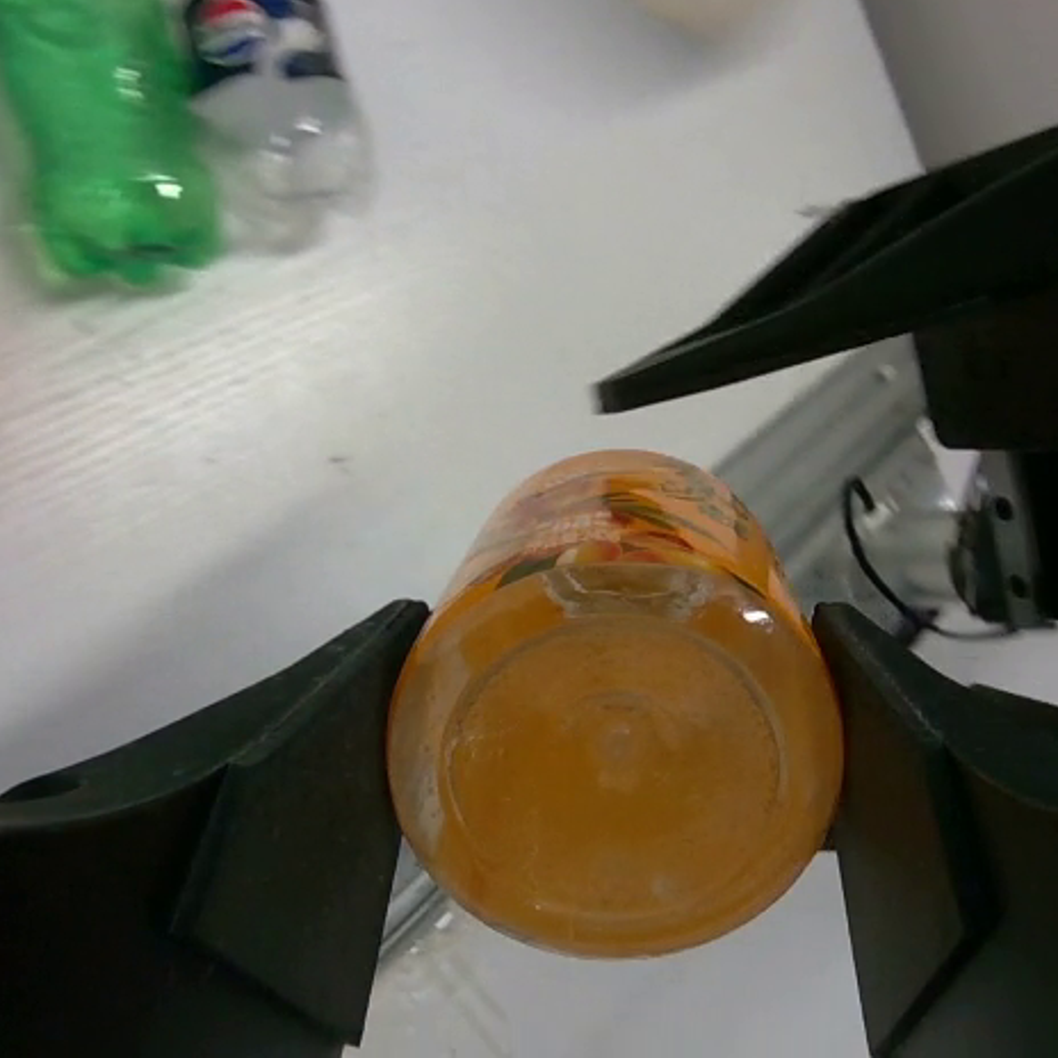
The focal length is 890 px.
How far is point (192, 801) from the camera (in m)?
0.074
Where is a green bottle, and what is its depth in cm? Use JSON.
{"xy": [124, 197], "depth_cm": 30.6}
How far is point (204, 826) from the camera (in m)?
0.076
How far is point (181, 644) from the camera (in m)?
0.349
